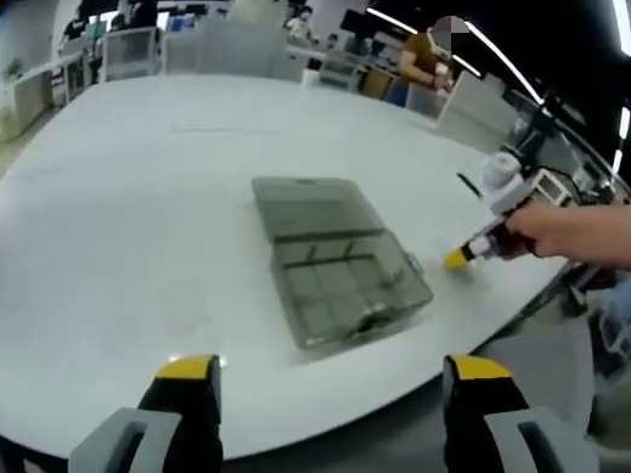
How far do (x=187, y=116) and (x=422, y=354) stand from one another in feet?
2.240

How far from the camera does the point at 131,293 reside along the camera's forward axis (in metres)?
0.224

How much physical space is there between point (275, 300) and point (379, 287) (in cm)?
13.8

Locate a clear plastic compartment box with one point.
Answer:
[345,285]

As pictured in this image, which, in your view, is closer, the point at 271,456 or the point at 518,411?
the point at 518,411

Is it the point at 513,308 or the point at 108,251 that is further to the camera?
the point at 513,308

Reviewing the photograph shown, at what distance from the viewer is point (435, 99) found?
137.4cm

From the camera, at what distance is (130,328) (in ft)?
0.648

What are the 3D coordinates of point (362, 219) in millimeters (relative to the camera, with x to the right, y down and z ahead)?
(68, -25, 368)

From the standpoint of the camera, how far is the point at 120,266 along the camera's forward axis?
23.9cm

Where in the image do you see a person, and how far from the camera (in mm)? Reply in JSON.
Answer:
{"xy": [423, 57], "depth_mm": 1301}

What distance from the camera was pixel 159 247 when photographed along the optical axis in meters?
0.274

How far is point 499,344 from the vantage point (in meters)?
0.280

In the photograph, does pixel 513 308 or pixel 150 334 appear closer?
pixel 150 334

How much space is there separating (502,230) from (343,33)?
4.354 meters

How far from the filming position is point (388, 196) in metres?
0.496

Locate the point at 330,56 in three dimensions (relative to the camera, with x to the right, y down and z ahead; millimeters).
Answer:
(136, -2132, 2519)

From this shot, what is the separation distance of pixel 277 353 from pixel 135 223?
250 millimetres

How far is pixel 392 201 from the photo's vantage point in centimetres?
48.5

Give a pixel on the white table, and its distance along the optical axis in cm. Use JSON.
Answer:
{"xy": [113, 246], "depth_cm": 25.3}
